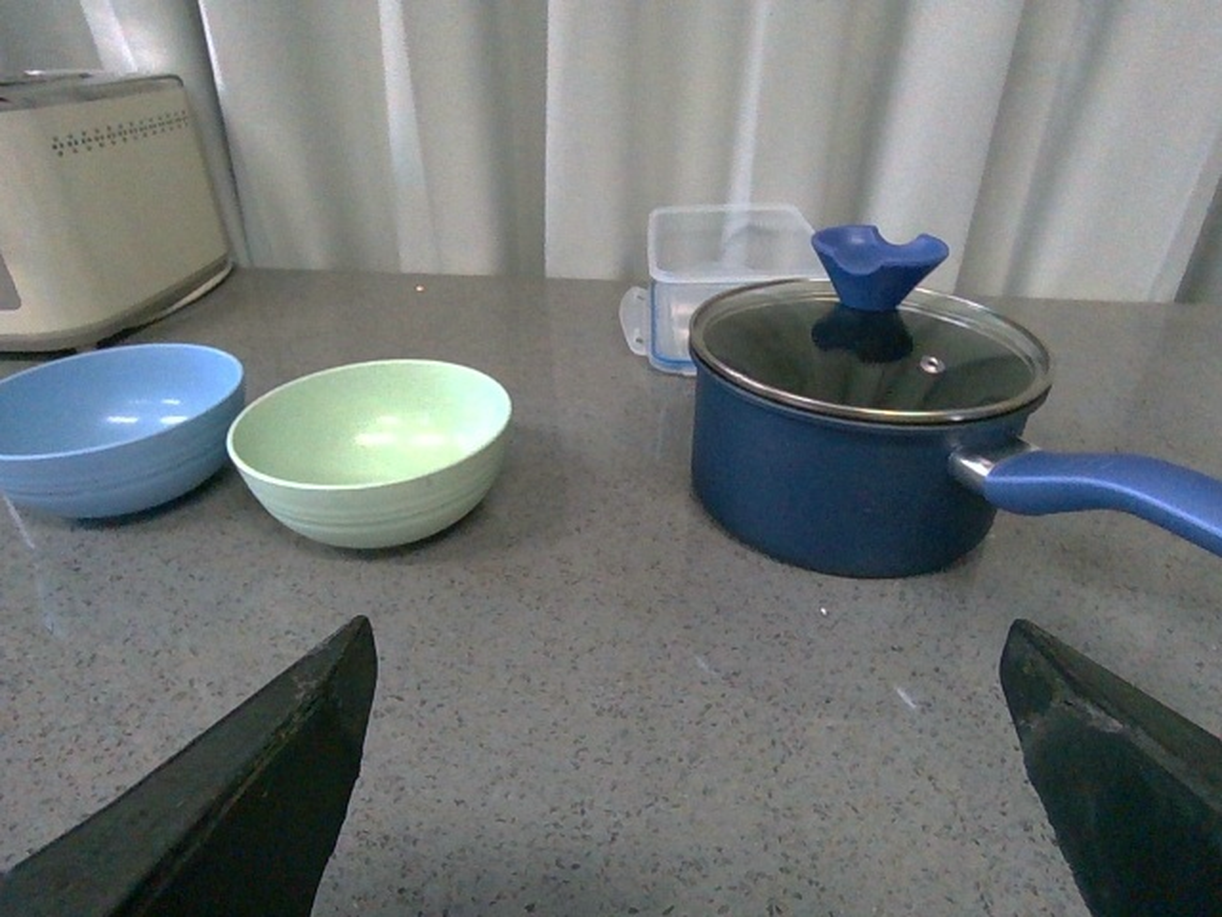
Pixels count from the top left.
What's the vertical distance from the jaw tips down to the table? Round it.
around 15 cm

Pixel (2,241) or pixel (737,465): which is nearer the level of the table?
pixel (737,465)

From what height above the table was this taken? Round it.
around 22 cm

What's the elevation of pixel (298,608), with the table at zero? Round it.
around 0 cm

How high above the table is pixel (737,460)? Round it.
around 5 cm

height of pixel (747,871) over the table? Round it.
around 0 cm

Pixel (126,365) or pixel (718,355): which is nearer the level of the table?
pixel (126,365)

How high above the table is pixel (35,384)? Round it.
around 5 cm

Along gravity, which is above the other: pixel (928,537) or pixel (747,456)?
pixel (747,456)

